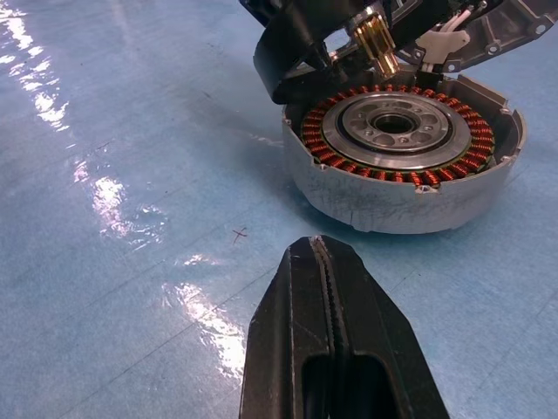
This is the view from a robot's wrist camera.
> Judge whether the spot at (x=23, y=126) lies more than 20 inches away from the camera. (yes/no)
No.
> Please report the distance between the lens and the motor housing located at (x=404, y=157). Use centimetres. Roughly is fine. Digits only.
13
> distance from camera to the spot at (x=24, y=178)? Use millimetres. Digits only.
197
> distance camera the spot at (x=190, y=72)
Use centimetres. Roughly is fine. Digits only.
27
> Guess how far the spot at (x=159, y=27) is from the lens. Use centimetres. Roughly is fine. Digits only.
36
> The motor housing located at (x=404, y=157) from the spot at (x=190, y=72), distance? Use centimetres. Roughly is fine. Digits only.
20
